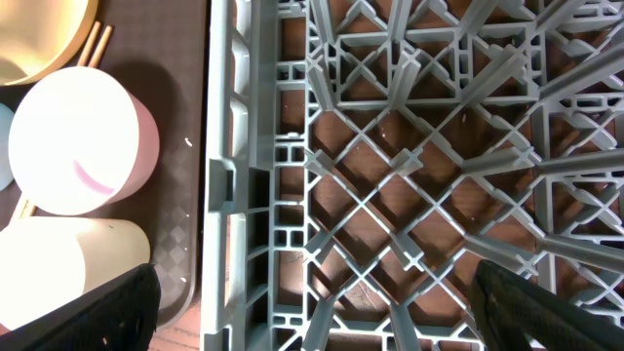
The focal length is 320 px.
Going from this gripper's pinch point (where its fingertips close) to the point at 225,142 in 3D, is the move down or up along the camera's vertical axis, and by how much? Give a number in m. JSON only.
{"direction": "up", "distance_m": 0.052}

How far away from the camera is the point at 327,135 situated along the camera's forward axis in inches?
10.27

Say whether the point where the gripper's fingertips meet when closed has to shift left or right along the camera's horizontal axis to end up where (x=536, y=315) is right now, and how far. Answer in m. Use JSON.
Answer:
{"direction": "right", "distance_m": 0.050}

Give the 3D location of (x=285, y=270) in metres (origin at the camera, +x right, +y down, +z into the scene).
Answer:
(-0.020, 0.079, 0.259)

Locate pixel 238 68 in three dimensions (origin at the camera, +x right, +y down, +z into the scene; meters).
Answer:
(-0.046, -0.069, 0.206)

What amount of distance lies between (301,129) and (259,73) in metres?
0.059

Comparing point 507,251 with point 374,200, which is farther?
point 374,200

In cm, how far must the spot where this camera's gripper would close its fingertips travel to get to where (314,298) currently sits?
16.5

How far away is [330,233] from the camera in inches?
9.34

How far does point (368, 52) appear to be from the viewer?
0.251 metres

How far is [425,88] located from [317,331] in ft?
0.621

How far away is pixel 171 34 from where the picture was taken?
0.955ft

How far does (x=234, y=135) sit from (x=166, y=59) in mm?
144

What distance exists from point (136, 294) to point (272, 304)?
0.577 feet

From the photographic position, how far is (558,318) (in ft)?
0.207

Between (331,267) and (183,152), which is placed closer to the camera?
(331,267)

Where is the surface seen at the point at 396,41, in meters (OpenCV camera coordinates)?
(0.067, -0.101, 0.241)

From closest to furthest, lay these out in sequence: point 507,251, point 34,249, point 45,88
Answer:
1. point 507,251
2. point 34,249
3. point 45,88

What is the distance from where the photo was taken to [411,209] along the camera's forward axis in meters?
0.247

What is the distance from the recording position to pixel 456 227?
0.233 m

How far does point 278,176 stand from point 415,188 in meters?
0.107

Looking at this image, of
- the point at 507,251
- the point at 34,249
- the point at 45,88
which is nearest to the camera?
the point at 507,251

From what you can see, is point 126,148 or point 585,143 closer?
point 585,143

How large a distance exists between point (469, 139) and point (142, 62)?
0.294 meters

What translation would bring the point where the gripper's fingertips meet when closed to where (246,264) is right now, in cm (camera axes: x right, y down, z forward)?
(-4.1, 2.5, 11.2)

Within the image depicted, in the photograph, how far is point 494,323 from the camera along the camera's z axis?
0.085m

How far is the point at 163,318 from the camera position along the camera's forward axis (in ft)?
0.893
